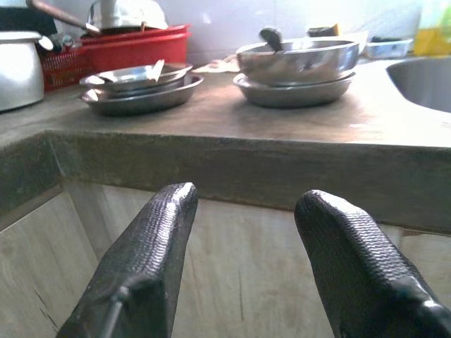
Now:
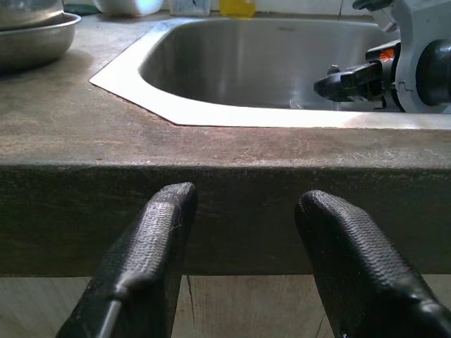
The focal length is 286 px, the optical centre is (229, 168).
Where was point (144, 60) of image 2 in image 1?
[400, 94]
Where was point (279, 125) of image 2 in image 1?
out of view
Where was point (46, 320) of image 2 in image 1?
hidden
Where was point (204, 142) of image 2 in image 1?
out of view
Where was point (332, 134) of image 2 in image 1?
out of view
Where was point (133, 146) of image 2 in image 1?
out of view
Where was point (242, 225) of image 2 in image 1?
out of view
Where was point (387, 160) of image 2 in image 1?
out of view
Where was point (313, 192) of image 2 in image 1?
on the gripper
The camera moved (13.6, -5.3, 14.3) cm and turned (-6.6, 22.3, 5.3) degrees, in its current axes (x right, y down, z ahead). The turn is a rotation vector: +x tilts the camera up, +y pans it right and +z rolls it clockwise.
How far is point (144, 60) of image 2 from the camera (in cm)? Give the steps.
Match in image 1: (400, 94)
Lens distortion: small
Corrected for the turn = (400, 94) rotated by (6.6, -22.3, -5.3) degrees = (268, 60)
Disparity in x = 268 - 144 = 124 px
Pixels from centre = 268 - 229 = 39 px
Depth = (focal length * move right - pixels from centre * move ahead) / disparity = (286 * 13.6 - 39 * 14.3) / 124 = (3889.6 - 557.7) / 124 = 3331.9 / 124 = 26.9 cm
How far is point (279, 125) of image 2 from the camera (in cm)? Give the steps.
Match in image 1: out of view, so can't triangulate
Depth ≈ 15.3 cm
